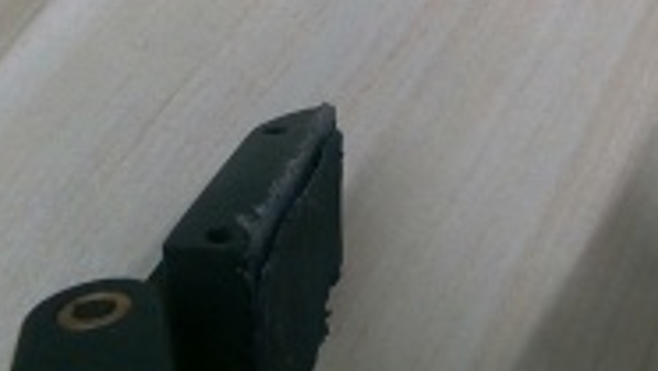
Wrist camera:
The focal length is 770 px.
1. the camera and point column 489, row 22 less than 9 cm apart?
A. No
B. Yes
A. No
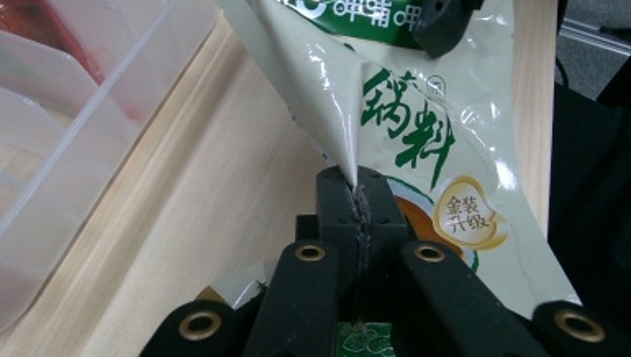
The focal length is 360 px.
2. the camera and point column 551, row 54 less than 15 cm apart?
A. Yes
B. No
B. No
